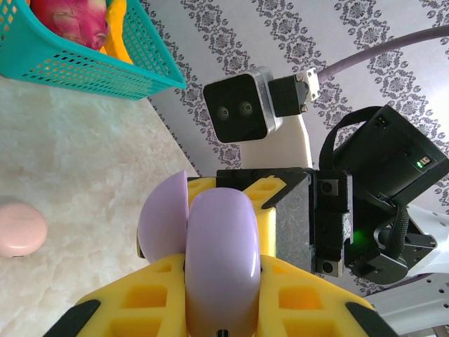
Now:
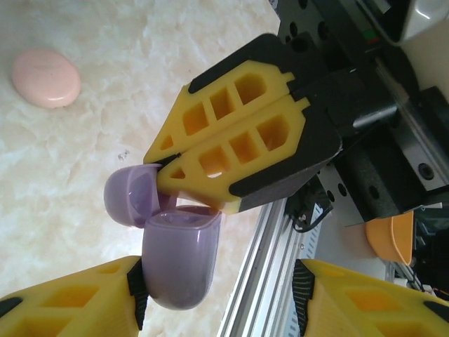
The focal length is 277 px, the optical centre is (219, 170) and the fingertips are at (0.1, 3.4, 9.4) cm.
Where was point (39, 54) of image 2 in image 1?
[19, 207]
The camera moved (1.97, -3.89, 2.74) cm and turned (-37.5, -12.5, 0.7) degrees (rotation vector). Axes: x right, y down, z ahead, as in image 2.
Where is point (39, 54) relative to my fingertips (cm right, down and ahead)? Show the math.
Same point in image 1: (19, 207)
Lens distortion: small
With the camera's turn undone = (19, 207) rotated by (37.5, 12.5, -0.7) degrees = (81, 20)
Shift in x = 81 - 39 = 42 px
Pixels from centre = 81 - 219 = -138 px
Depth = (focal length * move right - pixels from centre * move ahead) / shift = (277 * 1.97 - (-138) * 2.74) / 42 = (545.69 - (-378.12)) / 42 = 923.81 / 42 = 22.0 cm
Right of the camera ≈ -14.5 cm
Down from the camera ≈ -9.4 cm
From the fingertips = (right, down, depth) - fingertips = (-14.5, -9.4, 22.0) - (0.1, 3.4, 9.4) = (-14.6, -12.8, 12.6) cm
Between the fingers? no
